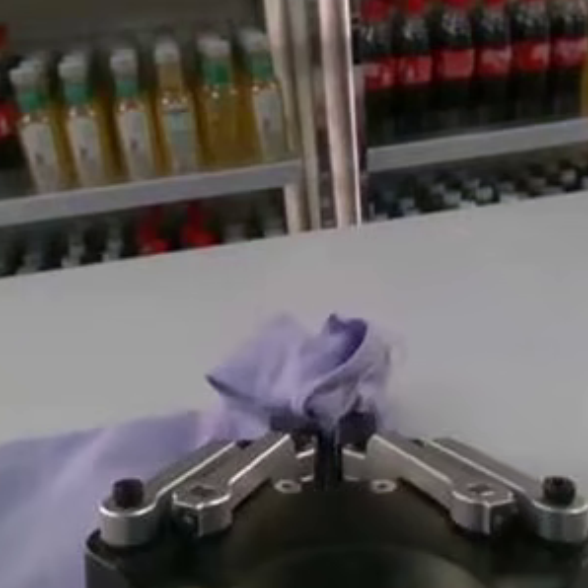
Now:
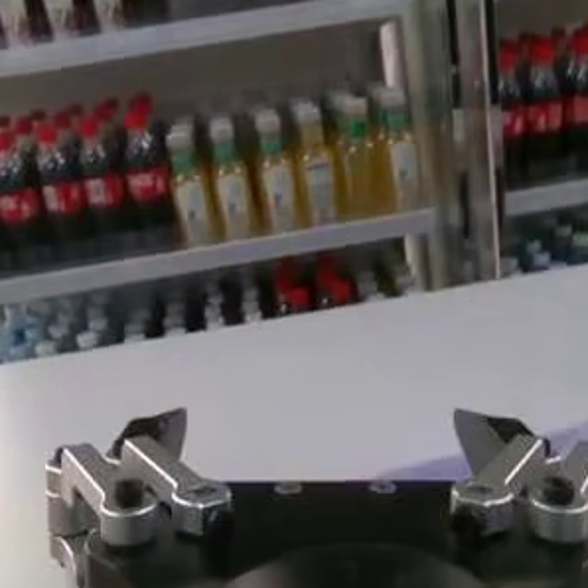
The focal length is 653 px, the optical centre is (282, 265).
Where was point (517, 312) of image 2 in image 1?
[314, 269]
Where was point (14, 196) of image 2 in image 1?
out of view
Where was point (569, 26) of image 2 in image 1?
out of view
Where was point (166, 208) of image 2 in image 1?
[11, 150]
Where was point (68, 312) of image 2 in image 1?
out of view
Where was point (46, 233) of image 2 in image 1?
out of view
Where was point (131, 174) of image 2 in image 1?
out of view
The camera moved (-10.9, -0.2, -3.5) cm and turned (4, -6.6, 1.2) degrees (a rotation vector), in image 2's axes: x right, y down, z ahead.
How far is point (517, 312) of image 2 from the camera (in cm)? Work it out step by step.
Same point in image 1: (314, 269)
Lens distortion: small
Corrected for the turn = (314, 269) rotated by (-4, 6.6, -1.2) degrees = (391, 314)
Shift in x = 391 - 517 = -126 px
Pixels from centre = 391 - 282 = 109 px
Depth = (focal length * move right - pixels from centre * move ahead) / shift = (653 * (-10.9) - 109 * (-3.5)) / (-126) = (-7117.7 - (-381.5)) / (-126) = -6736.2 / (-126) = 53.5 cm
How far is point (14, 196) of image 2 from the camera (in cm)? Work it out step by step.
Same point in image 1: out of view, so can't triangulate
Depth ~ 105.6 cm
